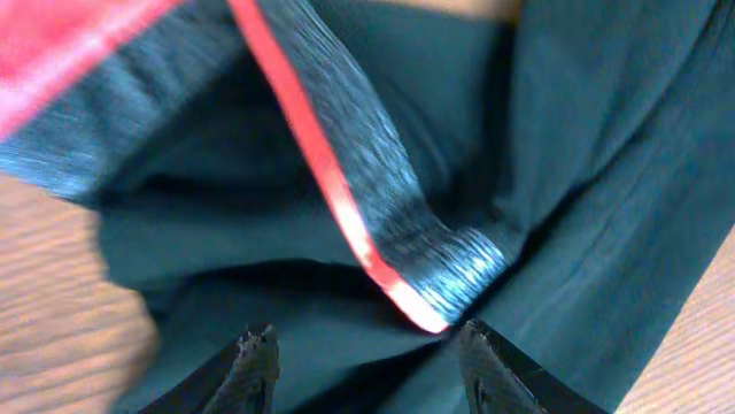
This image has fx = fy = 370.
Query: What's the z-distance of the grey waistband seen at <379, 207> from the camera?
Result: ~171 mm
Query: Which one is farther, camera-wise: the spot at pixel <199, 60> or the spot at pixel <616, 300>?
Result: the spot at pixel <616, 300>
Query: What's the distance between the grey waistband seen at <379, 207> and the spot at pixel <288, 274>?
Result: ~55 mm
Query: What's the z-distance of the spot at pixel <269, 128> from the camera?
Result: ~185 mm
